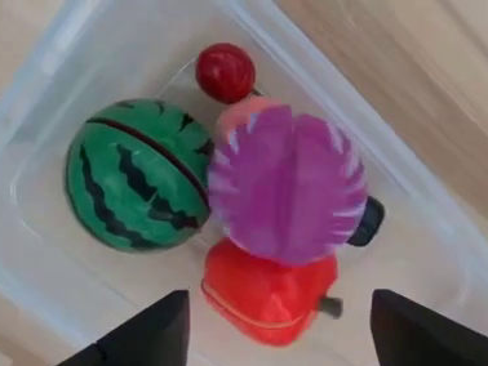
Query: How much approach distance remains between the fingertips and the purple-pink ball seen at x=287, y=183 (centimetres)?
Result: It's 3.7 centimetres.
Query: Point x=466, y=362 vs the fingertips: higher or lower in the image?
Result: In the image, point x=466, y=362 appears lower than the fingertips.
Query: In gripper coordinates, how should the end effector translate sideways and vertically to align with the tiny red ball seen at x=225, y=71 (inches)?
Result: Go 0.8 inches to the left and 2.3 inches up.
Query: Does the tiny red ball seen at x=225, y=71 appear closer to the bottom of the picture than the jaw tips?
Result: No.
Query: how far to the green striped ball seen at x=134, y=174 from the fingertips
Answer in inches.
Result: 2.8 inches.
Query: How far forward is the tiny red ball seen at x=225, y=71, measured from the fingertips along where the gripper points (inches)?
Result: Estimated 3.5 inches.
